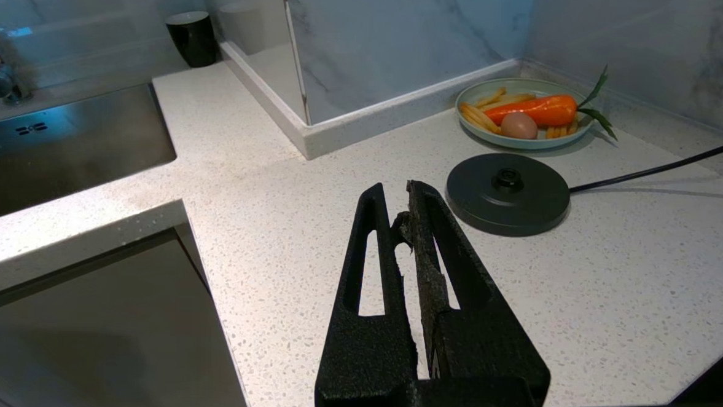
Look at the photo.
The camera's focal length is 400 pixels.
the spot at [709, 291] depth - 33.7 cm
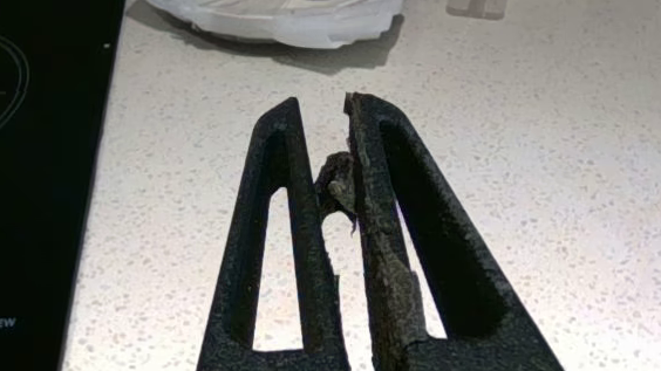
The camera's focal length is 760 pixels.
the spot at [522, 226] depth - 42.7 cm
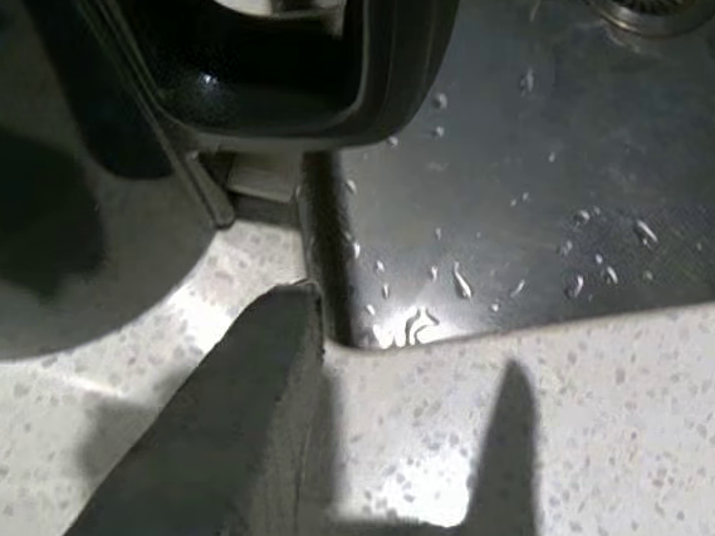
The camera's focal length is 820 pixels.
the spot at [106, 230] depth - 20.6 cm
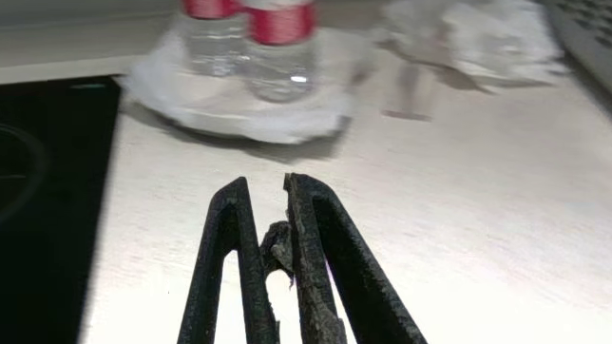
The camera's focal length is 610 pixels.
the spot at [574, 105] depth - 60.9 cm
